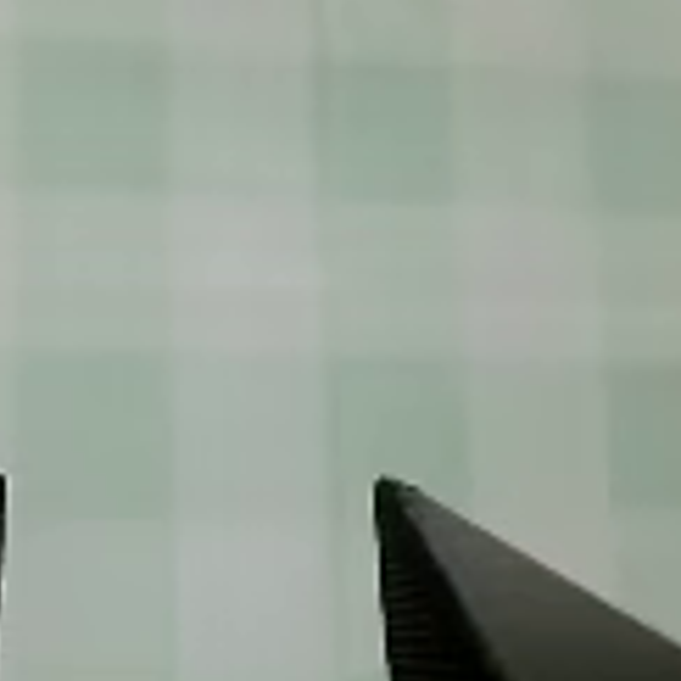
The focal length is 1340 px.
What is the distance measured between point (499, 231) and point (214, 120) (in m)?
0.080

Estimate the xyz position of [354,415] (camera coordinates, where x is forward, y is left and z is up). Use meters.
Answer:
(0.334, -0.003, -0.019)

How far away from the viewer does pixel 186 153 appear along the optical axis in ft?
1.087

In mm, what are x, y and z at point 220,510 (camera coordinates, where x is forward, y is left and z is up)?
(320, 29, -41)

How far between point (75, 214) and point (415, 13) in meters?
0.108

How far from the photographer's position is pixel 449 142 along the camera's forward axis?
1.166 feet

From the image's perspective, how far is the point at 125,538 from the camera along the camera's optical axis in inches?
12.25

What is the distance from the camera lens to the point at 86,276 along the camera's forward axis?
0.318 meters

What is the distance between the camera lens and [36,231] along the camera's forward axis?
0.316 meters

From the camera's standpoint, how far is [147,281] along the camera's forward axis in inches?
12.70

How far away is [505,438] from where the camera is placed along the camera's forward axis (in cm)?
34.7

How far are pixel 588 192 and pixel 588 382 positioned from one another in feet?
0.169

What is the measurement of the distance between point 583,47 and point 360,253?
9.0cm

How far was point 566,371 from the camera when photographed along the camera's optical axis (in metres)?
0.355

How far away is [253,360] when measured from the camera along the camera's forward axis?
32.8 cm

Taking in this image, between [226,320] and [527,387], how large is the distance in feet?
0.266

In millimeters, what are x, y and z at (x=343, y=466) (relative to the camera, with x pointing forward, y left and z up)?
(332, -1, -31)

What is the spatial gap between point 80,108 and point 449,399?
117 millimetres
